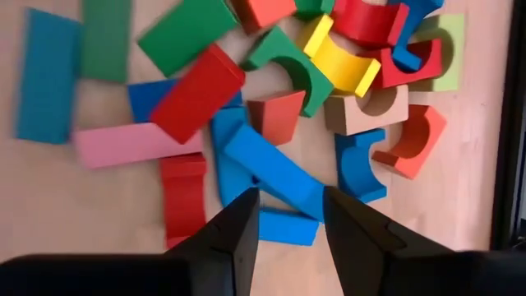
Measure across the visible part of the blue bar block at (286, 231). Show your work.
Physical size: about 2.7 cm
Endpoints: (285, 242), (290, 212)
Size in the image = sqrt((290 - 285)^2 + (242 - 212)^2) = 30 px
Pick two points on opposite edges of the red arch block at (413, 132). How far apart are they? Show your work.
Physical size: about 6.2 cm
Endpoints: (392, 168), (430, 106)
Size in the image = sqrt((430 - 392)^2 + (168 - 106)^2) = 73 px
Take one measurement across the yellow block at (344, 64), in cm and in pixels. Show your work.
Physical size: about 6.5 cm
Endpoints: (305, 29), (369, 87)
Size in the image = sqrt((369 - 305)^2 + (87 - 29)^2) = 86 px
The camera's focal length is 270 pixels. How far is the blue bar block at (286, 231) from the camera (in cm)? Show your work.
Depth = focal length * physical size / size in the image = 270 * 2.7 / 30 = 24.3 cm
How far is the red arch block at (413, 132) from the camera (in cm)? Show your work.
Depth = focal length * physical size / size in the image = 270 * 6.2 / 73 = 22.9 cm
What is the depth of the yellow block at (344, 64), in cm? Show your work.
Depth = focal length * physical size / size in the image = 270 * 6.5 / 86 = 20.4 cm
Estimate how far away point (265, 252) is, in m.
0.239
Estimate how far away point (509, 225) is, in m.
0.323
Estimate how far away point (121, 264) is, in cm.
3.6
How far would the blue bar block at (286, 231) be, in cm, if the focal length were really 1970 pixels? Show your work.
Depth = focal length * physical size / size in the image = 1970 * 2.7 / 30 = 177.3 cm
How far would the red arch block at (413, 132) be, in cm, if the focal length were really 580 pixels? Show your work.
Depth = focal length * physical size / size in the image = 580 * 6.2 / 73 = 49.3 cm
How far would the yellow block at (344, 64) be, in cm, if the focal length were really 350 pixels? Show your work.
Depth = focal length * physical size / size in the image = 350 * 6.5 / 86 = 26.5 cm
